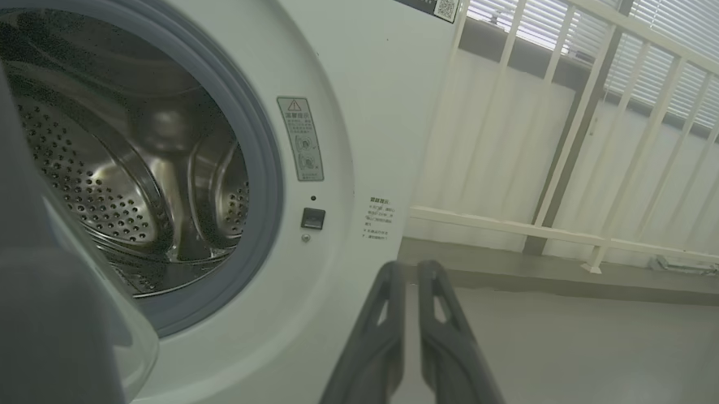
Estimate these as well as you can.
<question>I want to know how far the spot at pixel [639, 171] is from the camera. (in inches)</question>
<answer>That's 62.8 in.</answer>
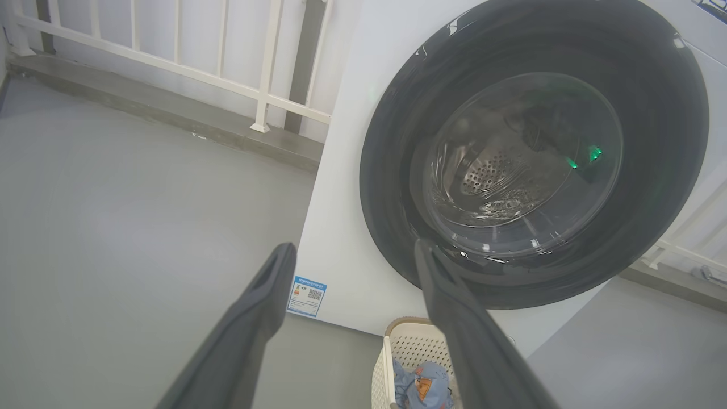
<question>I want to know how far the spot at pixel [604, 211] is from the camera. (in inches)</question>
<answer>That's 17.1 in.</answer>
